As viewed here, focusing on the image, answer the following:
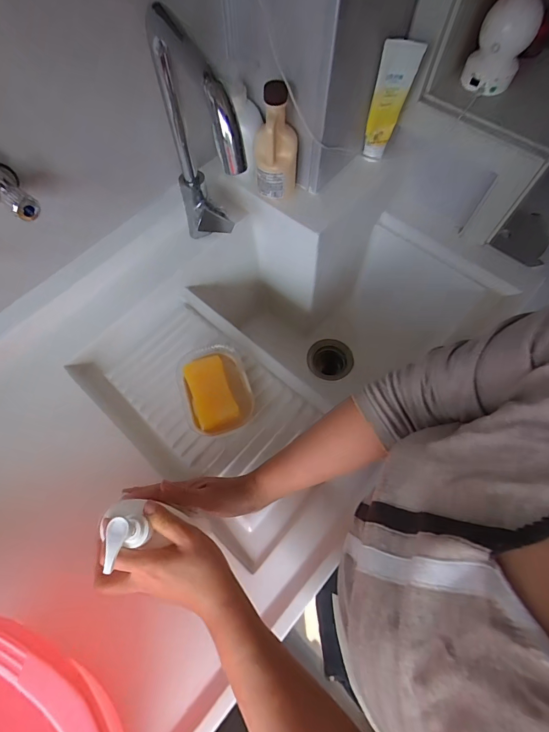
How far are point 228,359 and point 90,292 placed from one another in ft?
0.890

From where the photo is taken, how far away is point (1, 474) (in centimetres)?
57.6

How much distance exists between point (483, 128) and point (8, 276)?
0.794 meters

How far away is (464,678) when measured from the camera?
7.24 inches

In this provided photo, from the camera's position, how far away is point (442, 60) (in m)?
0.584

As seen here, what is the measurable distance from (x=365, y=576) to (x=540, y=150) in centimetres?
67.3

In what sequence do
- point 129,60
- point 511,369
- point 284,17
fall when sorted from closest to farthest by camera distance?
point 511,369, point 284,17, point 129,60

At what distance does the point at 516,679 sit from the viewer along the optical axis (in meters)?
0.166

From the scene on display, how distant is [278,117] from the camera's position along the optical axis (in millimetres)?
531

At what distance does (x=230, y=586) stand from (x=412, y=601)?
17.1 centimetres

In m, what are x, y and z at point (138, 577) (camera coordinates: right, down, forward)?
(-0.128, 0.198, 0.321)

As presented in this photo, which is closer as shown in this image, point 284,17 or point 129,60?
point 284,17

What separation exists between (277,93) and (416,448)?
51.8cm

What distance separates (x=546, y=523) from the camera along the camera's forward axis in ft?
0.644

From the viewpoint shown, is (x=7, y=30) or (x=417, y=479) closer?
(x=417, y=479)

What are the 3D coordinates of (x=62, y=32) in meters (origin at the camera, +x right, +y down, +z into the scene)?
(-0.329, -0.514, 0.538)

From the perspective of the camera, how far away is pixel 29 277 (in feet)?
1.765

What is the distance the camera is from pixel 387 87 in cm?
59.2

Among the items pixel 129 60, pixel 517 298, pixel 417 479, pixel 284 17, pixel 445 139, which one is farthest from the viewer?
pixel 517 298

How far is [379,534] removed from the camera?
0.291 m

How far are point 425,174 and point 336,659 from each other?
787 mm

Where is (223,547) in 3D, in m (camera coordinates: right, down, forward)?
(-0.067, 0.238, 0.456)

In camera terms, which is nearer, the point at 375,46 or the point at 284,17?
the point at 284,17
